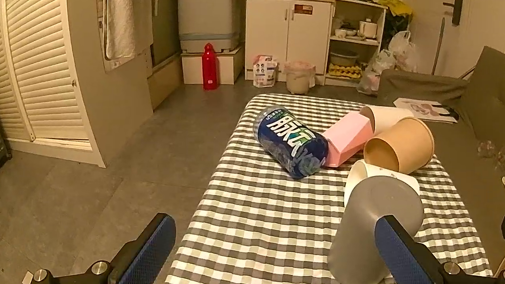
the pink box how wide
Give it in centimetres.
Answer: 5.7 cm
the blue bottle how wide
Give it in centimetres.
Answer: 6.4 cm
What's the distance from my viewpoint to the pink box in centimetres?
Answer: 36.6 cm
